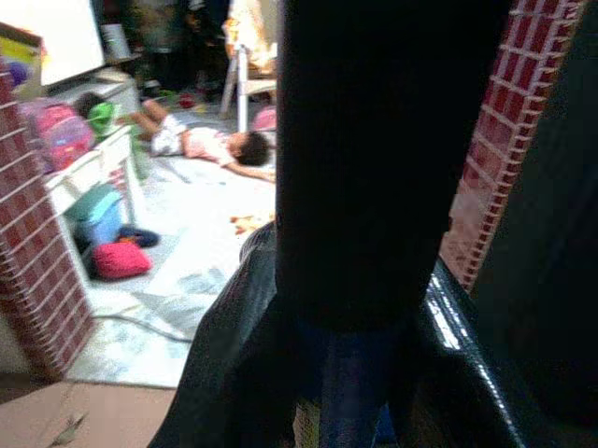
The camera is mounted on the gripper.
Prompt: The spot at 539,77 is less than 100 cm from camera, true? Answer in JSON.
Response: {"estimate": true}

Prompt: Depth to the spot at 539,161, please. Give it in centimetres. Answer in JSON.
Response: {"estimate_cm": 56.4}

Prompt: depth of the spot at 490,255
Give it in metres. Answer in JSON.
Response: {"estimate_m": 0.665}

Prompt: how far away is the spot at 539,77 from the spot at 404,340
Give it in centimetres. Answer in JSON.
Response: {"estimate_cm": 59.4}

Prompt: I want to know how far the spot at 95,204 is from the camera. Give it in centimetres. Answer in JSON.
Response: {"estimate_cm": 119.1}

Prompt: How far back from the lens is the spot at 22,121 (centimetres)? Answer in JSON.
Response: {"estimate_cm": 74.4}

